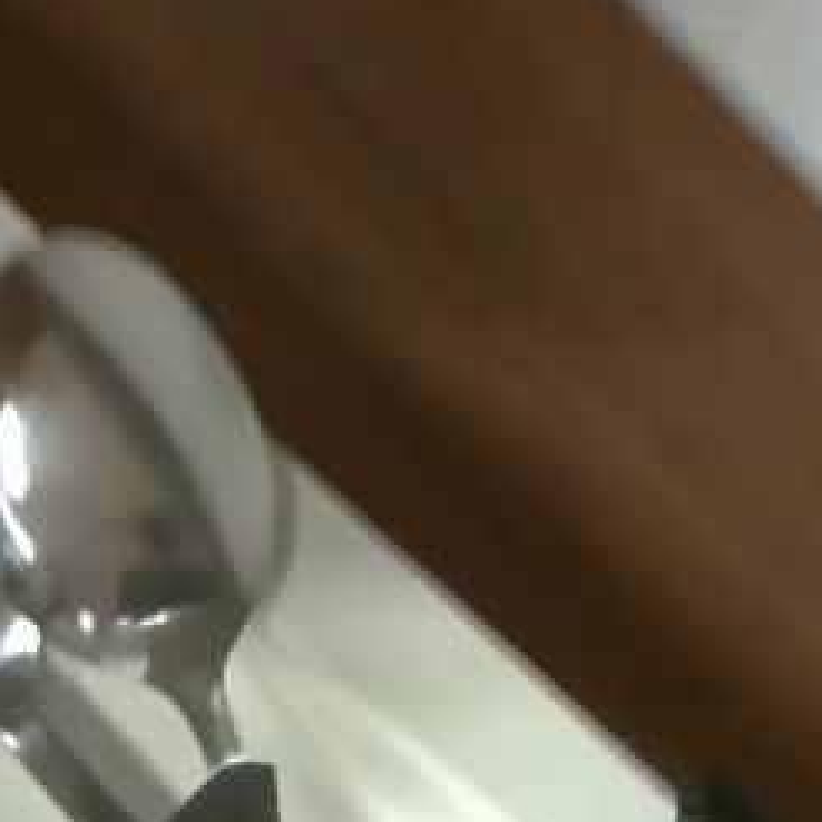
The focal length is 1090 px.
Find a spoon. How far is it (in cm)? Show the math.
Pixel: (115, 456)
Edges: (6, 268), (223, 663)
Apparent span = sqrt((223 - 6)^2 + (663 - 268)^2) = 451 px
True span ≈ 6.7 cm
Distance = focal length * true span / apparent span = 1090 * 6.7 / 451 = 16.2 cm
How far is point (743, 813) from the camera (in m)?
0.081
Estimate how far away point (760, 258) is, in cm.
25.1
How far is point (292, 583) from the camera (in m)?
0.160
